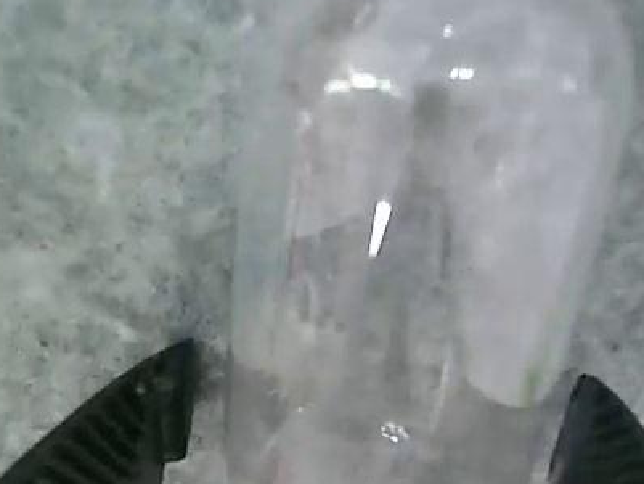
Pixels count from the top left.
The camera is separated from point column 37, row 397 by 12.0 centimetres.
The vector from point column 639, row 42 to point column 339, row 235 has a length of 5.0 centimetres.
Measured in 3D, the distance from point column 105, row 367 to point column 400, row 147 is 6.0 centimetres.
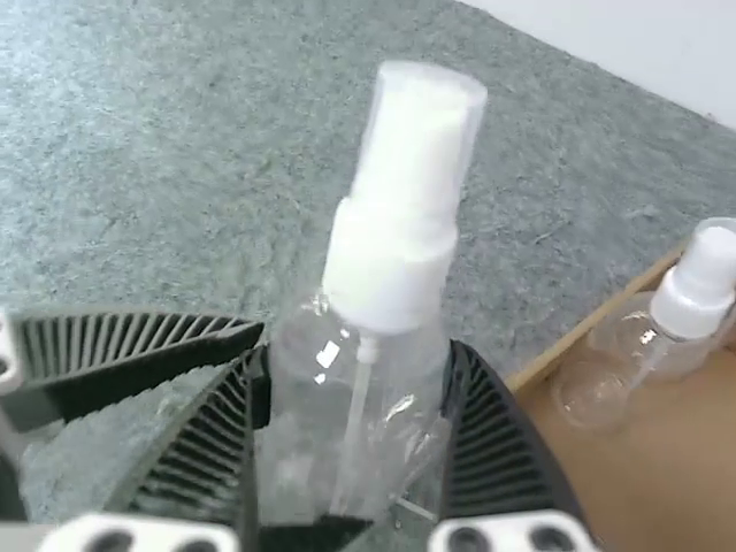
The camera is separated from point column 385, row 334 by 11.3 centimetres.
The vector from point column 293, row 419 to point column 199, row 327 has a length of 5.6 centimetres.
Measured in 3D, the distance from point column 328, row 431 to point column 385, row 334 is 3.0 centimetres.
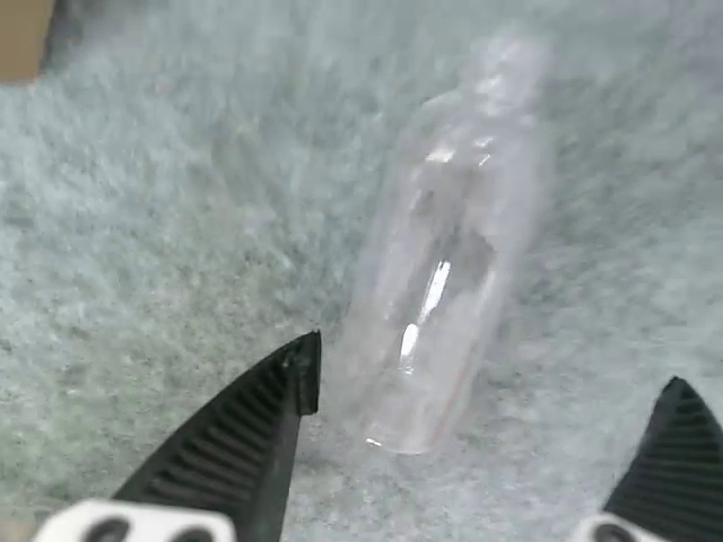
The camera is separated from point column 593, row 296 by 16.6 centimetres.
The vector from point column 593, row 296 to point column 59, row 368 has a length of 18.1 centimetres.
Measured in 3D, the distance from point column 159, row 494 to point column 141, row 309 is 9.8 centimetres.
